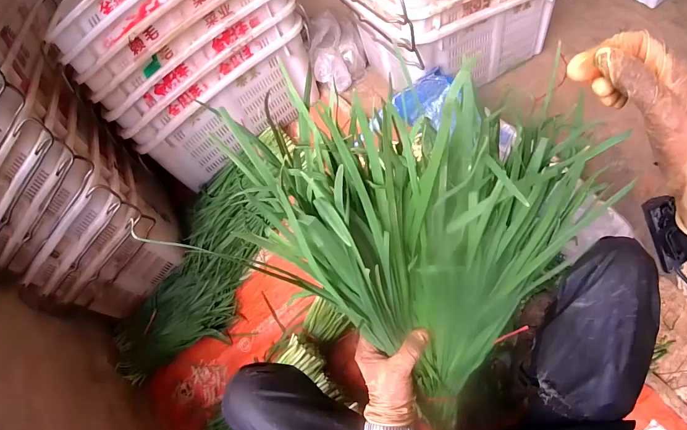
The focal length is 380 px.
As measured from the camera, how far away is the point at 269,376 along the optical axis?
0.535m

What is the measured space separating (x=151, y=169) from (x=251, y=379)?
807 millimetres

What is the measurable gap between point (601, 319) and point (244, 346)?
2.860 ft

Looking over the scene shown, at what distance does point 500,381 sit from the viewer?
2.544ft

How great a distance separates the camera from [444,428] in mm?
526

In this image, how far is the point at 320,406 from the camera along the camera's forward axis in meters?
0.523

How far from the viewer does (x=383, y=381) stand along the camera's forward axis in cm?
41.0

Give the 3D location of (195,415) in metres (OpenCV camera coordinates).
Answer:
(-0.480, 0.577, 0.953)

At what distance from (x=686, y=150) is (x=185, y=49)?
105.4cm

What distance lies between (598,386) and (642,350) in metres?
0.083

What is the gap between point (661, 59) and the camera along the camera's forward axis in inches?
6.51

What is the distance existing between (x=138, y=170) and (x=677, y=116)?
117.2cm

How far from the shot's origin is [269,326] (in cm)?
98.6

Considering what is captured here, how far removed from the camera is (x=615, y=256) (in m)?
0.432

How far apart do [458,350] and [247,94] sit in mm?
978

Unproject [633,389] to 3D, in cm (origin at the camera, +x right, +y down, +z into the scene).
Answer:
(37.6, 26.2, 37.5)

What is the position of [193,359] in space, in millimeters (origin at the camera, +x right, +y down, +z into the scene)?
(-460, 412, 993)

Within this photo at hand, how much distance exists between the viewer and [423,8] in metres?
0.812
